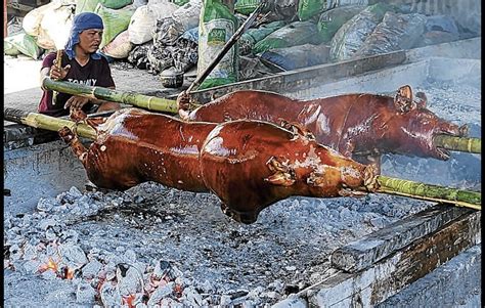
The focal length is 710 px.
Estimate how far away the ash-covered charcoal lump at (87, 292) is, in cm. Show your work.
Edge pixels: (75, 293), (96, 293)
Actual size ≈ 9.4 cm
Size in the image = 96 - 75 = 21 px
Distance = focal length · actual size / size in the image = 710 · 9.4 / 21 = 317.8 cm
